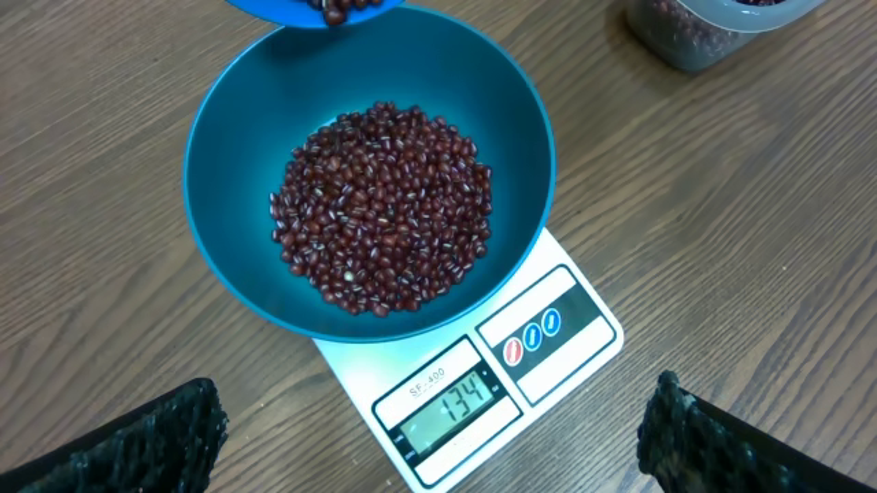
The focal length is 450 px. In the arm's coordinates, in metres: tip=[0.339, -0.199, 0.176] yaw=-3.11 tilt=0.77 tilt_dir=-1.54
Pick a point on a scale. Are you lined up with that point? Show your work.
Scale: at (448, 388)
Where the gripper would land, going straight down: (436, 397)
Gap right in the image ≈ 0.007 m
Gap up in the image ≈ 0.006 m
Image right, in the arm's axes = (cos(yaw), sin(yaw)) = (cos(-3.11), sin(-3.11)) = (-1.000, -0.032)
Image up, in the arm's axes = (-sin(yaw), cos(yaw)) = (0.032, -1.000)
Move = gap right * image right + gap up * image up = 0.007 * (-1.000, -0.032) + 0.006 * (0.032, -1.000) = (-0.007, -0.006) m
Target = tip + move = (0.339, -0.199) + (-0.007, -0.006) = (0.332, -0.205) m
Length of the move = sqrt((-0.007)^2 + (-0.006)^2) = 0.009 m
Lined up (within 0.02 m)? 0.009 < 0.02, so yes
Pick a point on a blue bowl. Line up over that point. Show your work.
Blue bowl: at (309, 76)
Where the gripper would land, going straight down: (436, 397)
Gap right in the image ≈ -0.073 m
Gap up in the image ≈ 0.168 m
Image right, in the arm's axes = (cos(yaw), sin(yaw)) = (cos(-3.11), sin(-3.11)) = (-1.000, -0.032)
Image up, in the arm's axes = (-sin(yaw), cos(yaw)) = (0.032, -1.000)
Move = gap right * image right + gap up * image up = -0.073 * (-1.000, -0.032) + 0.168 * (0.032, -1.000) = (0.078, -0.166) m
Target = tip + move = (0.339, -0.199) + (0.078, -0.166) = (0.417, -0.365) m
Length of the move = sqrt(0.078^2 + (-0.166)^2) = 0.183 m
Lined up before moving (within 0.02 m)? 0.183 >= 0.02, so no
